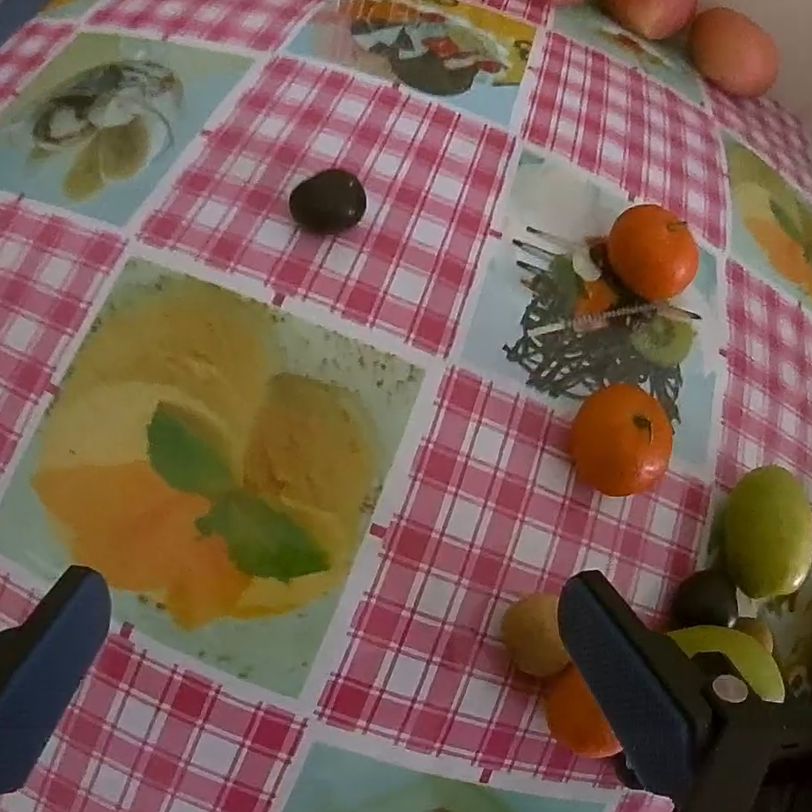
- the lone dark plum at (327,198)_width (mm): 28
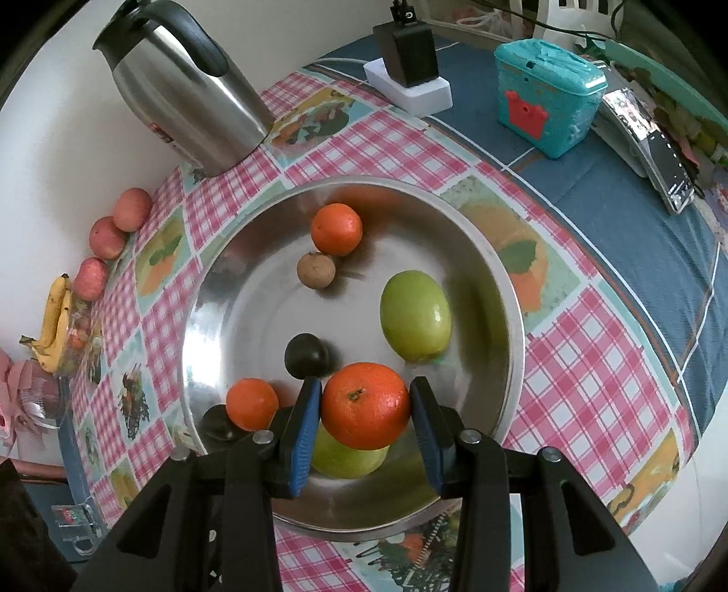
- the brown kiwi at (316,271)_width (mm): 27
